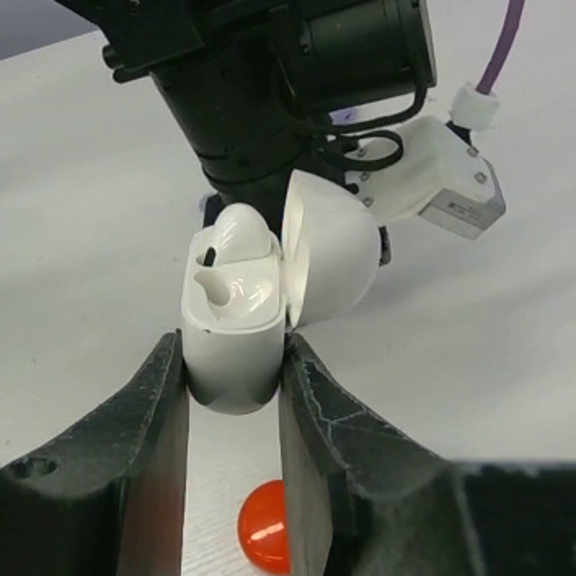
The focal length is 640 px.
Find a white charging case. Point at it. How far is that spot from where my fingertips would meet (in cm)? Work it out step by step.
Where the fingertips would meet: pixel (236, 345), depth: about 14.9 cm
White charging case: pixel (265, 288), depth: about 12.4 cm
Ahead = object depth - fingertip depth = 12.4 - 14.9 = -2.5 cm
Right of the fingertips: about 0.6 cm
Down from the fingertips: about -1.4 cm
Straight-line distance = sqrt(ahead^2 + right^2 + down^2) = sqrt((-2.5)^2 + 0.6^2 + (-1.4)^2) = 2.9 cm
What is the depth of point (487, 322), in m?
0.411
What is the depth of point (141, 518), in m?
0.070
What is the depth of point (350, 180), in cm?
33.2
